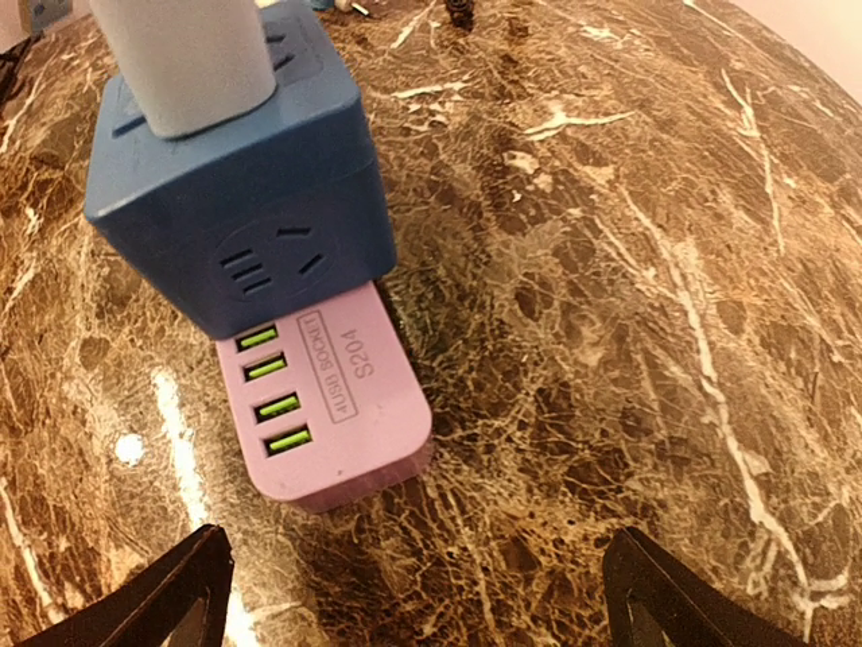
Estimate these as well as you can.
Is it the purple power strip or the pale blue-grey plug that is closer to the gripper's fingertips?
the purple power strip
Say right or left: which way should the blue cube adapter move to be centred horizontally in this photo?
right
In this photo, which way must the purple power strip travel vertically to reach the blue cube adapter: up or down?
up
